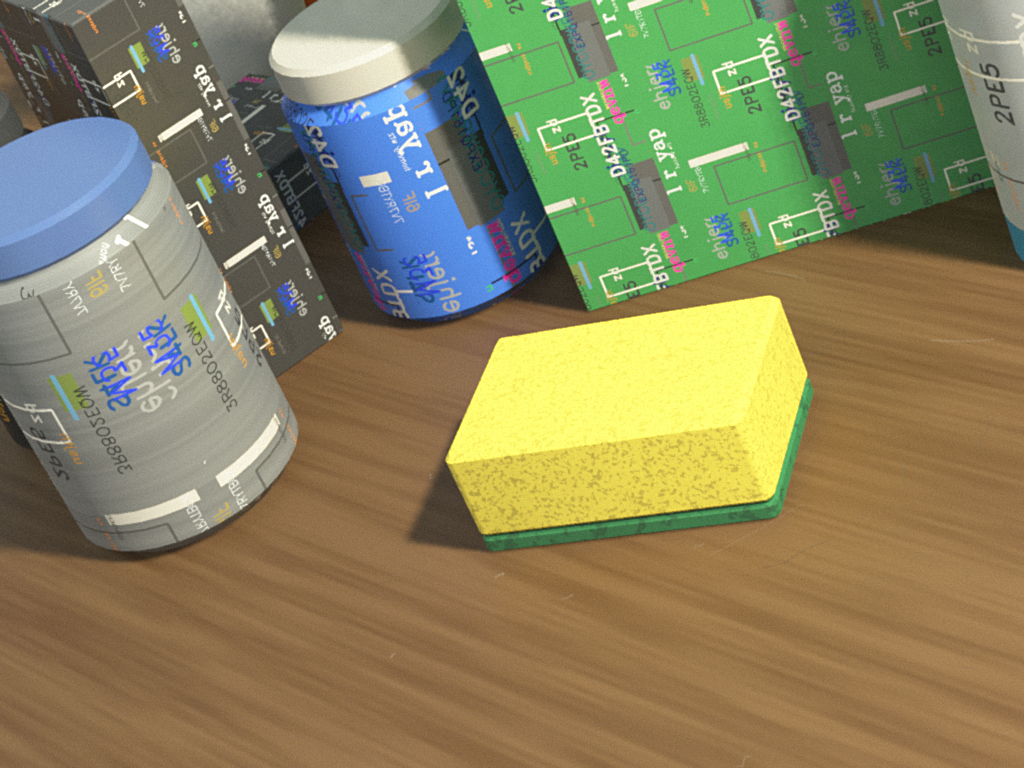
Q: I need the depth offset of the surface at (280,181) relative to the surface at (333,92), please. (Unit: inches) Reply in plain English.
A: The distance from the camera to the surface at (280,181) exceeds that to the surface at (333,92) by 5.7 in.
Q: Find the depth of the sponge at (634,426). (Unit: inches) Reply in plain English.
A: Measured from the camera, the sponge at (634,426) is 28.3 in away.
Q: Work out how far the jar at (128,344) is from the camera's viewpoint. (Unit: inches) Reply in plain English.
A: The depth of the jar at (128,344) is 30.9 in.
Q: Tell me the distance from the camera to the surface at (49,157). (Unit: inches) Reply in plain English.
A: The range from the camera to the surface at (49,157) is 31.6 in.
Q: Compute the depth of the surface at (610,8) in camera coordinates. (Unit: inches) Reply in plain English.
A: The distance from the camera to the surface at (610,8) is 31.2 in.
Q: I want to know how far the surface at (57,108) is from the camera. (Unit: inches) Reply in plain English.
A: The surface at (57,108) sits 35.1 in from the camera.
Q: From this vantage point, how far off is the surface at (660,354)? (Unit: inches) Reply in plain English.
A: The picture puts the surface at (660,354) at a depth of 29.3 in.
